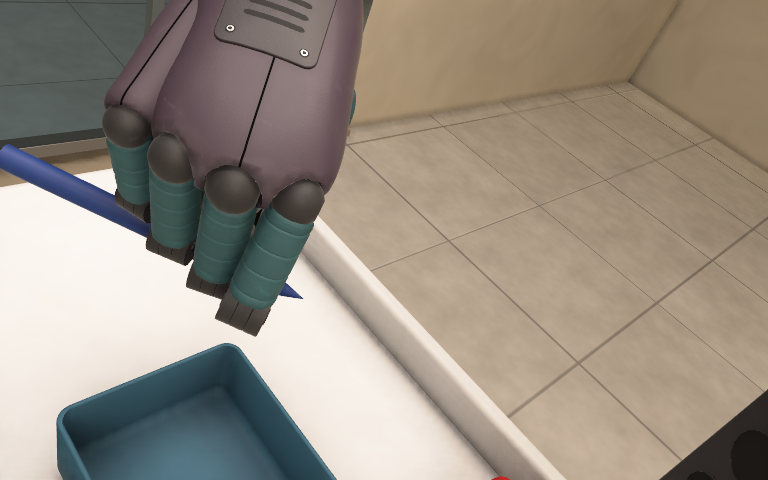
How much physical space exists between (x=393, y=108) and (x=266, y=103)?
2.520m

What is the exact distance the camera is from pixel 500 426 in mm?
435

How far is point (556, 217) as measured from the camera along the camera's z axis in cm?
254.1

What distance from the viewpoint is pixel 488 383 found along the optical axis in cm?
172.0

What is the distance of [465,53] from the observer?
8.967ft

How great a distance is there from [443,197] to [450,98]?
73.9cm

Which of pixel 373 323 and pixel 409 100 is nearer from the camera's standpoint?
pixel 373 323

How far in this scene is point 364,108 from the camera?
8.259ft

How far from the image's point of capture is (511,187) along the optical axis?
2.608 m

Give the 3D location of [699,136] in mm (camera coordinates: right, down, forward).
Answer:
(2026, -665, 3902)

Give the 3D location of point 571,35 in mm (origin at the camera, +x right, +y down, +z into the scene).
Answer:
(1012, -1103, 3278)

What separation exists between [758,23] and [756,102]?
46.5 cm

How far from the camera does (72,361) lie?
40.3 centimetres

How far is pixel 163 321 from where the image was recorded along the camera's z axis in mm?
449

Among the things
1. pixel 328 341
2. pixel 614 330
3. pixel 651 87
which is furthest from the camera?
pixel 651 87

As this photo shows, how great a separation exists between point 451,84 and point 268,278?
2748 mm

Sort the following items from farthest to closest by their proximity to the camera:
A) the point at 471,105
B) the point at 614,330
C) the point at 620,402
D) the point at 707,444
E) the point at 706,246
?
the point at 471,105 → the point at 706,246 → the point at 614,330 → the point at 620,402 → the point at 707,444

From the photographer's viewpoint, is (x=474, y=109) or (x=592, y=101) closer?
(x=474, y=109)

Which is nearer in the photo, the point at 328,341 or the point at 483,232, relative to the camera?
the point at 328,341

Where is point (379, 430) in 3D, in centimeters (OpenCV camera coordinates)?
(-0.3, 13.8, 44.0)

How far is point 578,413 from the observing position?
1746 mm

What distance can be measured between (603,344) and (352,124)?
1303mm

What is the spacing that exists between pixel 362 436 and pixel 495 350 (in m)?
1.454
